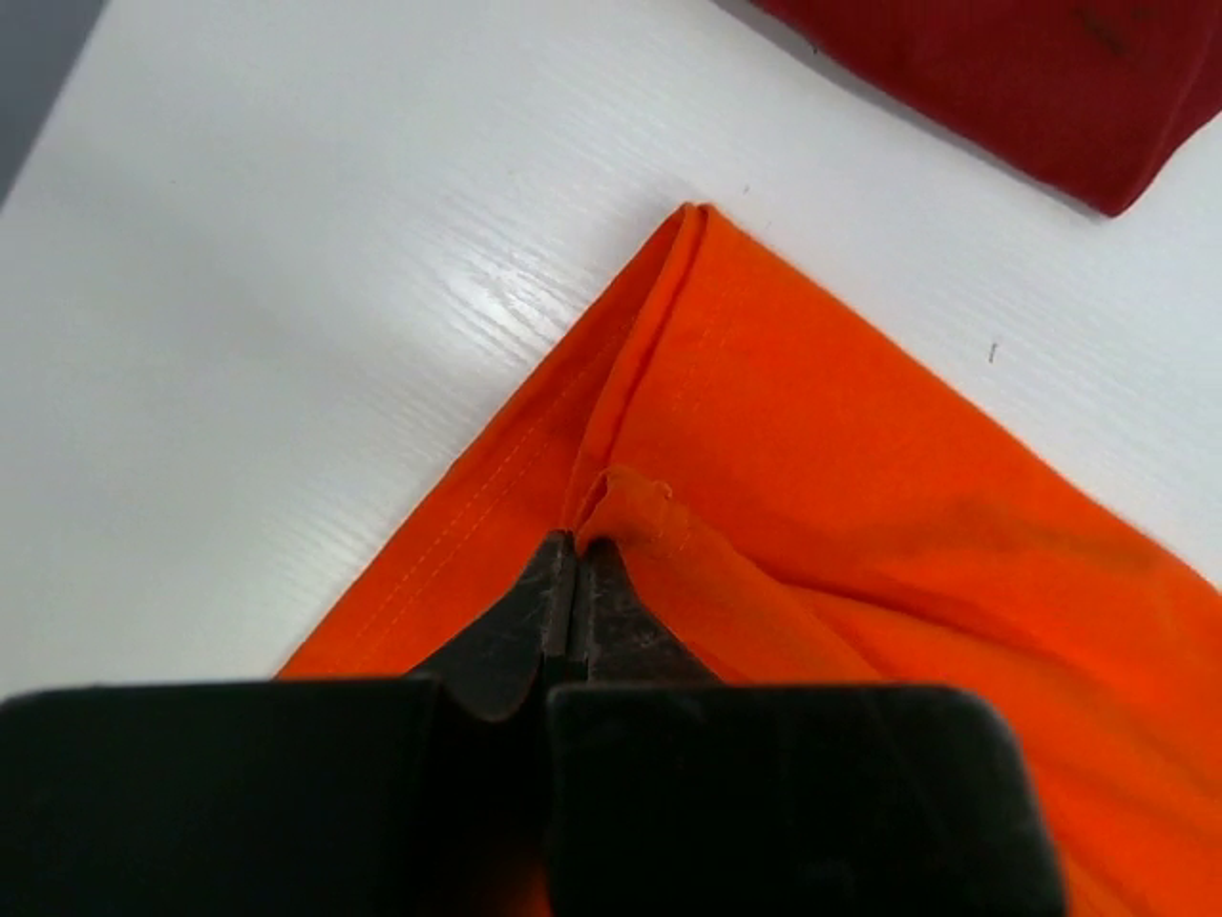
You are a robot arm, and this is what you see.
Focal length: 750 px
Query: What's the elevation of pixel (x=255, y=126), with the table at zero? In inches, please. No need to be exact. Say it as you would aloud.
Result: Zero inches.
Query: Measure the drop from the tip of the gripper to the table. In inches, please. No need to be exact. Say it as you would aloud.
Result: Three inches.
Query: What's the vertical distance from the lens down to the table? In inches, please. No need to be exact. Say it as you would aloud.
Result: Nine inches.
